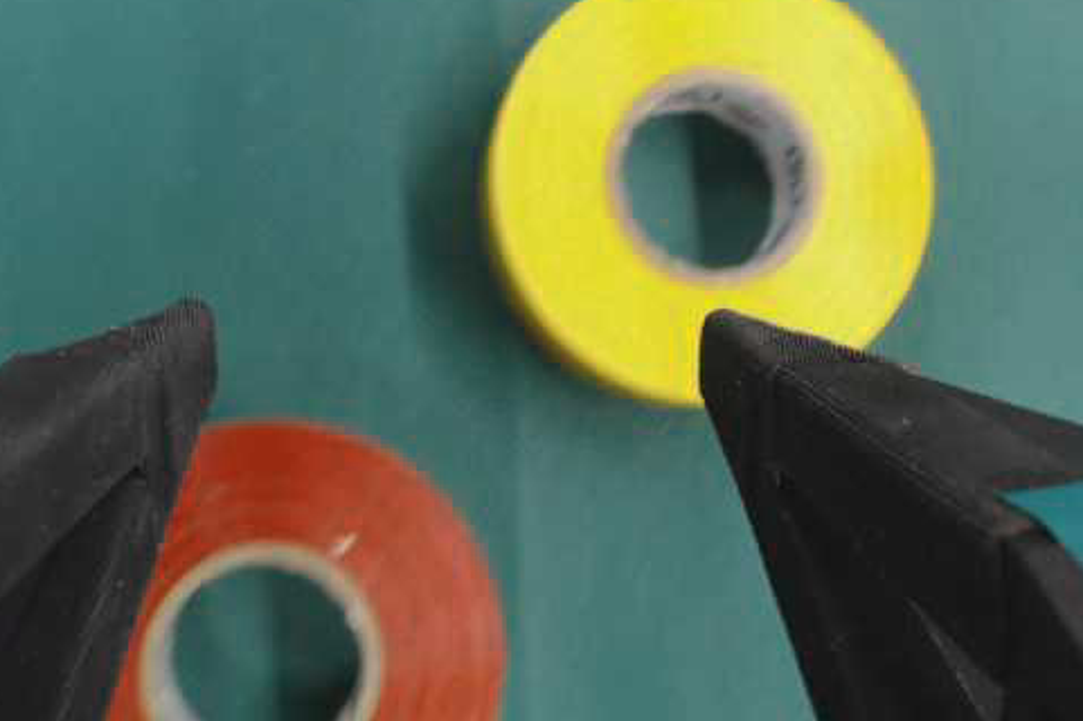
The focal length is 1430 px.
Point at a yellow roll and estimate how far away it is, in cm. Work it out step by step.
Location: (735, 41)
Opposite edges: (493, 249), (915, 99)
Span in the image = √((915 - 493)² + (249 - 99)²) = 448 px
Real span ≈ 7.7 cm
Depth = focal length × real span / span in the image = 1430 × 7.7 / 448 = 24.6 cm
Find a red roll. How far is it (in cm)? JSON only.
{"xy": [305, 499], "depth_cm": 22.3}
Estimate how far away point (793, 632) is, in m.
0.14
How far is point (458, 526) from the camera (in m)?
0.23
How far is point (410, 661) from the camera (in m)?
0.22
